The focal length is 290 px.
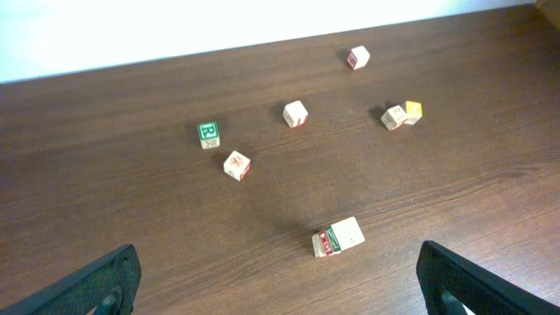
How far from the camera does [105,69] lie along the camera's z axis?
20.06 inches

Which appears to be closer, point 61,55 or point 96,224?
point 96,224

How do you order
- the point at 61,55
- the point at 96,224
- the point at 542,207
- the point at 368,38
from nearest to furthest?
the point at 96,224 → the point at 61,55 → the point at 542,207 → the point at 368,38

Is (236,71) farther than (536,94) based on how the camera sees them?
No

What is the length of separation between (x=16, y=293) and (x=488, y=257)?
67.9 cm

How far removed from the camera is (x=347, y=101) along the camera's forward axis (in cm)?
55.7

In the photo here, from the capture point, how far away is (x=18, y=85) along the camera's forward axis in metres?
0.472

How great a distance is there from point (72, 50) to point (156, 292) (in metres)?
0.408

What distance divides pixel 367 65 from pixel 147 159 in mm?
471

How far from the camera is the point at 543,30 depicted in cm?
75.6

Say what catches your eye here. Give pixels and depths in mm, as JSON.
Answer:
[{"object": "yellow-faced cube", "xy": [412, 110], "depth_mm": 530}, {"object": "pale wall", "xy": [175, 25], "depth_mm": 488}]

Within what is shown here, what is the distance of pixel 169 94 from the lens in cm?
50.7

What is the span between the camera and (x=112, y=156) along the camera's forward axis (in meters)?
0.444

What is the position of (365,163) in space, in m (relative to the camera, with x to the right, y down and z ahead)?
(0.149, 0.009, 0.503)

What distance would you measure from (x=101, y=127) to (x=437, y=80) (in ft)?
2.187

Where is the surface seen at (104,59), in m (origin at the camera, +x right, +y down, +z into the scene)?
(-0.314, -0.175, 0.500)

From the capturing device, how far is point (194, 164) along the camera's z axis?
1.500 ft

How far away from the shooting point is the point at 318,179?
1.564ft
